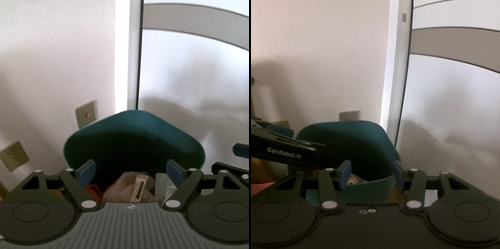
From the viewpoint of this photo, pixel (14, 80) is 26.4 centimeters away.
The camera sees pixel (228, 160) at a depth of 44.9 centimeters.
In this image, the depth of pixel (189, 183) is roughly 7.3 centimeters.
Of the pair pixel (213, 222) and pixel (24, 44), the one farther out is pixel (24, 44).
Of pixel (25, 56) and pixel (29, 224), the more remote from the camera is pixel (25, 56).
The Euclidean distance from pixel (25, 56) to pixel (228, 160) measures 74.9 centimeters.
